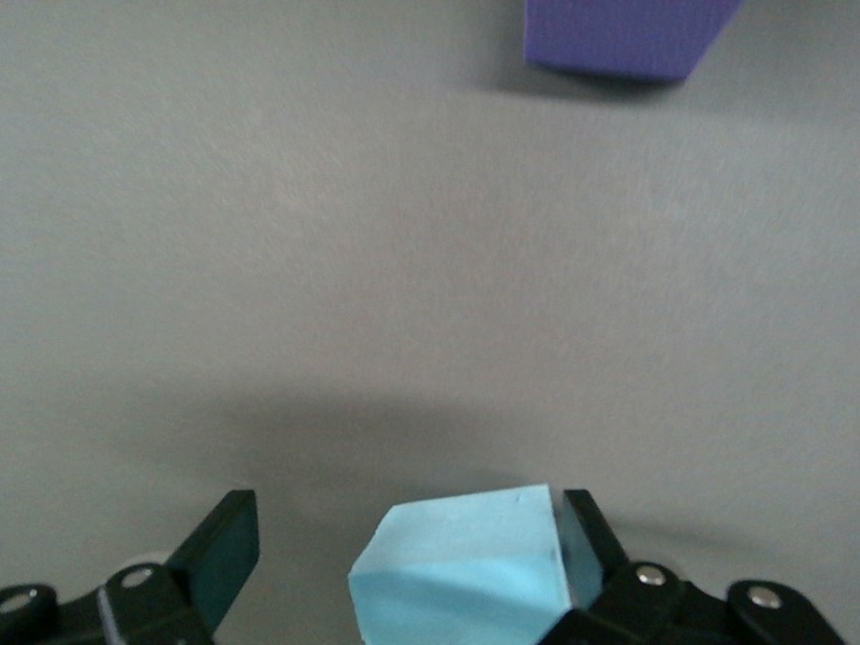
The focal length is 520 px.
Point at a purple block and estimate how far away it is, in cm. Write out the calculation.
Position in the image: (634, 39)
Edges: (526, 40), (712, 40)
Span in the image = 712 − 526 = 186 px
Physical span ≈ 6.1 cm
Distance from the camera = focal length × physical span / span in the image = 520 × 6.1 / 186 = 17.1 cm
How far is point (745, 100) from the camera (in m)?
0.191
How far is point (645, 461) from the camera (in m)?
0.196
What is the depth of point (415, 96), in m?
0.208
